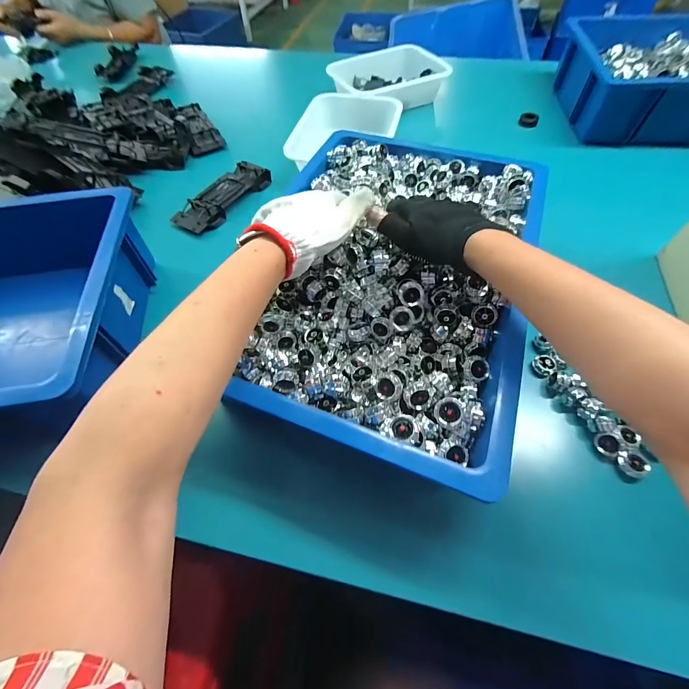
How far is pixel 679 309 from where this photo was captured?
466 millimetres

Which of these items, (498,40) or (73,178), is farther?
(498,40)

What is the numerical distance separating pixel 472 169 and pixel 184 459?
493 mm

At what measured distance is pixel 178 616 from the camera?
44.0 cm

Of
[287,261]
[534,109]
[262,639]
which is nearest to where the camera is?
[287,261]

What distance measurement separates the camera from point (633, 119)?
626mm

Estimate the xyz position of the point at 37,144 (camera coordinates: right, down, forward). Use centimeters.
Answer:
(-57.1, -37.2, 59.7)

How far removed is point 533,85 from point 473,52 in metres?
1.23

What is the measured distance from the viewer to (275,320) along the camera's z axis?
1.118ft

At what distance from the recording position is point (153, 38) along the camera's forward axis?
136.2 centimetres

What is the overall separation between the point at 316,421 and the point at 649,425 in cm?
21.2

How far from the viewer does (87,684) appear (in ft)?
0.35

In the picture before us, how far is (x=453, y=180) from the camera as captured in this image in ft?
1.49

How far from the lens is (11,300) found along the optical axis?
870 mm

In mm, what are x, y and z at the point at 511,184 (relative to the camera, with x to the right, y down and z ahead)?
(218, -209, 419)

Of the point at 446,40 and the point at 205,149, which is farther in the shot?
the point at 446,40

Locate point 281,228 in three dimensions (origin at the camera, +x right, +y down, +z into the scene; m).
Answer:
(-0.056, -0.104, 0.288)

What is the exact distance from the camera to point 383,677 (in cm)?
62.1

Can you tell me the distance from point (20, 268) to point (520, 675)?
1436mm

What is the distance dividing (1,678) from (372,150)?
1.903ft

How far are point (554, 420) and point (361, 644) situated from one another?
616 millimetres

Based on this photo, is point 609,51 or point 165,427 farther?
point 609,51

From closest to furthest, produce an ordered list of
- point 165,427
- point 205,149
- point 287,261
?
1. point 165,427
2. point 287,261
3. point 205,149
